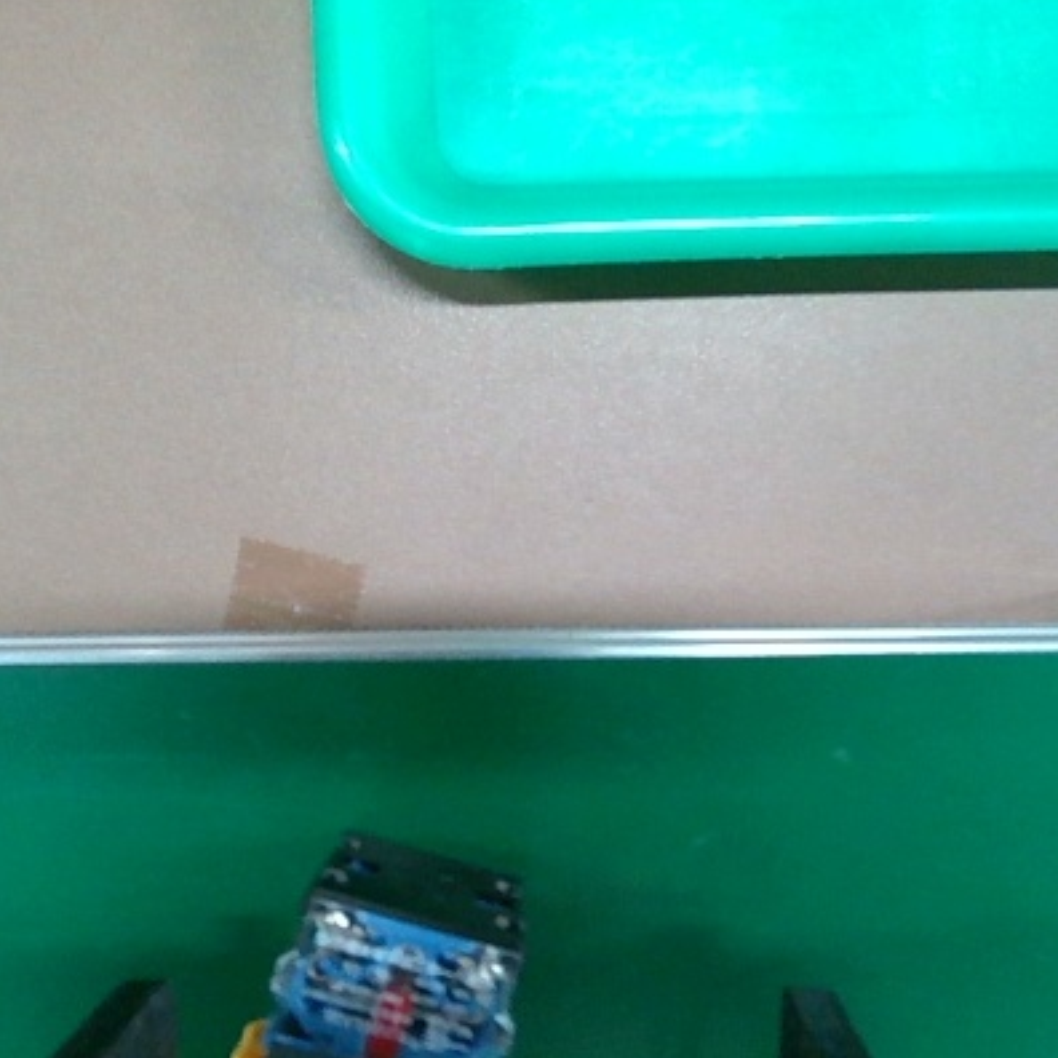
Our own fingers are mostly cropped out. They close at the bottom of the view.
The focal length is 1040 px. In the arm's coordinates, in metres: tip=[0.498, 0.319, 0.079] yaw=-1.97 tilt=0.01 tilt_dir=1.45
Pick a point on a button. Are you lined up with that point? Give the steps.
Button: at (383, 1019)
Going straight down, the gripper lands at: (486, 1014)
Offset right in the image: about -0.013 m
Offset up in the image: about 0.010 m
Image right, in the arm's axes = (cos(yaw), sin(yaw)) = (cos(-1.97), sin(-1.97)) = (-0.389, -0.921)
Image up, in the arm's axes = (-sin(yaw), cos(yaw)) = (0.921, -0.389)
Move = offset right * image right + offset up * image up = -0.013 * (-0.389, -0.921) + 0.010 * (0.921, -0.389) = (0.014, 0.008) m
New position = tip + move = (0.498, 0.319) + (0.014, 0.008) = (0.512, 0.327) m
Length of the move = sqrt(0.014^2 + 0.008^2) = 0.016 m
Lined up (within 0.02 m)? 0.016 < 0.02, so yes
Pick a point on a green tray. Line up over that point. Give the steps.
Green tray: at (842, 153)
Going straight down, the gripper lands at: (486, 1014)
Offset right in the image: about 0.075 m
Offset up in the image: about 0.156 m
Image right, in the arm's axes = (cos(yaw), sin(yaw)) = (cos(-1.97), sin(-1.97)) = (-0.389, -0.921)
Image up, in the arm's axes = (-sin(yaw), cos(yaw)) = (0.921, -0.389)
Move = offset right * image right + offset up * image up = 0.075 * (-0.389, -0.921) + 0.156 * (0.921, -0.389) = (0.115, -0.130) m
New position = tip + move = (0.498, 0.319) + (0.115, -0.130) = (0.613, 0.189) m
Length of the move = sqrt(0.115^2 + (-0.130)^2) = 0.174 m
Lined up to begin with (within 0.02 m)? 0.174 >= 0.02, so no
